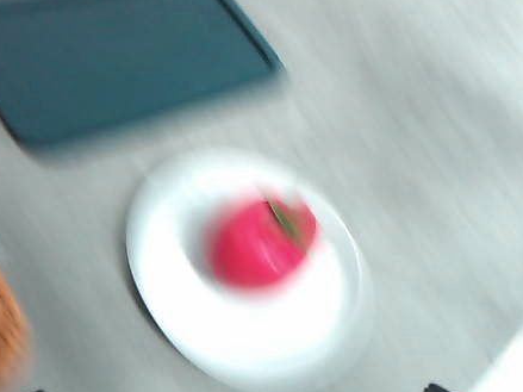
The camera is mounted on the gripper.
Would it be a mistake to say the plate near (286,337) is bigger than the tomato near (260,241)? No
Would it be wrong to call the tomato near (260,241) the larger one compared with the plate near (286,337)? Yes
